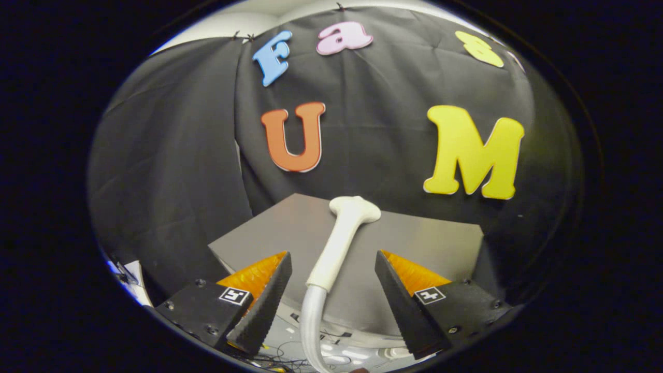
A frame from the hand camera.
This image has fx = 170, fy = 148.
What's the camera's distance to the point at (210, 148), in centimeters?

50.0 centimeters.

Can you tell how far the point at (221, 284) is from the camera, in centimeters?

7.1 centimeters.

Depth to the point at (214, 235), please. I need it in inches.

22.0 inches.

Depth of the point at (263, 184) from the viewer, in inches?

25.1 inches.

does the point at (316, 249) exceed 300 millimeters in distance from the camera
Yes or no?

No.

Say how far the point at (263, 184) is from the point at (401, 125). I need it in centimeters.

56.0 centimeters.

